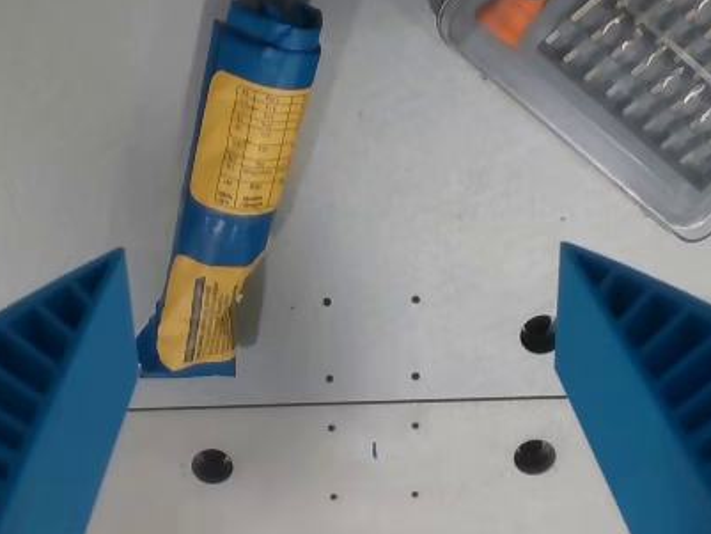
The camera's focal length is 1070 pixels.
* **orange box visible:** False.
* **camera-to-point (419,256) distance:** 42.8 centimeters.
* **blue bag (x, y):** (238,171)
